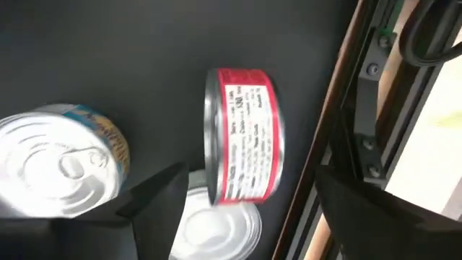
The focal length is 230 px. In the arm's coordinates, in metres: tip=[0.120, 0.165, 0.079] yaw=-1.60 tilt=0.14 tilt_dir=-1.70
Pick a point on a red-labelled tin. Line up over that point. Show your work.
Red-labelled tin: pixel (242, 137)
Spot straight below the gripper: (253, 168)
Error right in the picture ~ -0.005 m
Error up in the picture ~ 0.015 m
Picture right, in the arm's axes = (cos(yaw), sin(yaw)) = (cos(-1.60), sin(-1.60)) = (-0.029, -1.000)
Picture up, in the arm's axes = (-sin(yaw), cos(yaw)) = (1.000, -0.029)
Move = error right * picture right + error up * picture up = -0.005 * (-0.029, -1.000) + 0.015 * (1.000, -0.029) = (0.015, 0.005) m
Target = tip + move = (0.120, 0.165) + (0.015, 0.005) = (0.135, 0.170) m
Length of the move = sqrt(0.015**2 + 0.005**2) = 0.016 m
Already lined up (within 0.02 m)? 0.016 < 0.02, so yes
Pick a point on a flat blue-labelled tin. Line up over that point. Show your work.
Flat blue-labelled tin: pixel (62, 163)
Spot straight below the gripper: (253, 168)
Error right in the picture ~ -0.117 m
Error up in the picture ~ -0.018 m (as if seen from straight overhead; perspective puts the point's pixel above the landing spot)
Picture right, in the arm's axes = (cos(yaw), sin(yaw)) = (cos(-1.60), sin(-1.60)) = (-0.029, -1.000)
Picture up, in the arm's axes = (-sin(yaw), cos(yaw)) = (1.000, -0.029)
Move = error right * picture right + error up * picture up = -0.117 * (-0.029, -1.000) + (-0.018) * (1.000, -0.029) = (-0.015, 0.118) m
Target = tip + move = (0.120, 0.165) + (-0.015, 0.118) = (0.105, 0.283) m
Length of the move = sqrt((-0.015)**2 + 0.118**2) = 0.119 m
Already lined up (within 0.02 m)? 0.119 >= 0.02, so no
